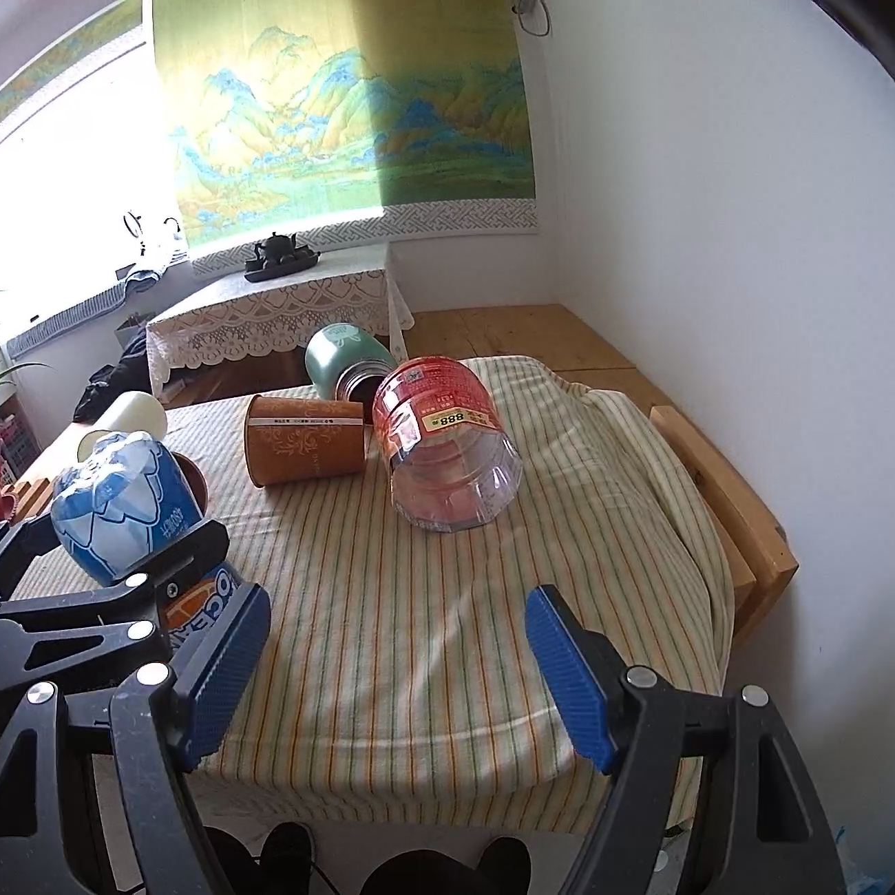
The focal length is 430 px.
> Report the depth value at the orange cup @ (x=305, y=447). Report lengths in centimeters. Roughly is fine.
Somewhere near 30 cm.
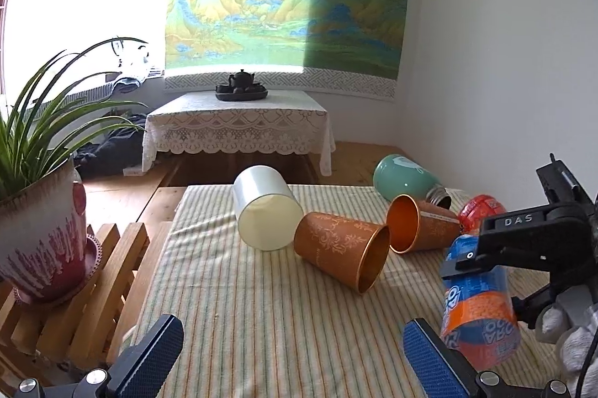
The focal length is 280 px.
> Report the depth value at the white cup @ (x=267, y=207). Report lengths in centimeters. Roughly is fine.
Somewhere near 29 cm.
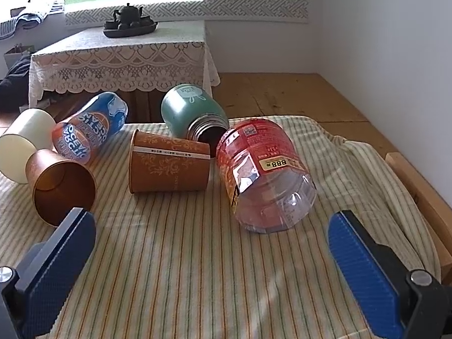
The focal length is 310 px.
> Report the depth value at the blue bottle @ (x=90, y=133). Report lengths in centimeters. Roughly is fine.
Somewhere near 38 cm.
